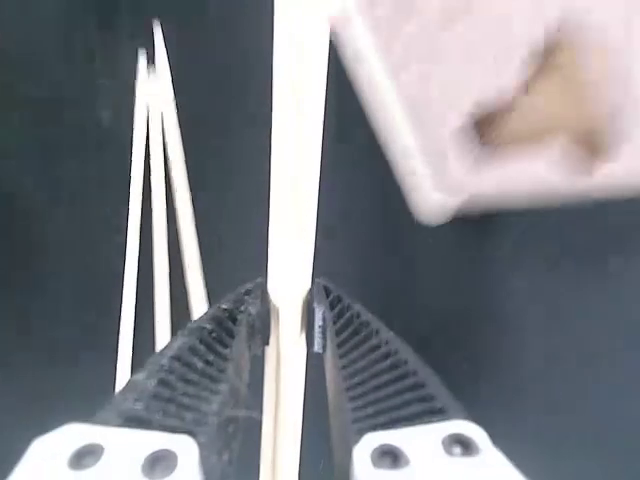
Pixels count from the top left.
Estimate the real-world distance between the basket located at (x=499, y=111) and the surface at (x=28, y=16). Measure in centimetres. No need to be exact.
27 cm or so.

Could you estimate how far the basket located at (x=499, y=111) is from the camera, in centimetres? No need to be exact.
Roughly 29 cm from the viewpoint.

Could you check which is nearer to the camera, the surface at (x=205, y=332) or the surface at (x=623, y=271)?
The surface at (x=205, y=332) sits closer.

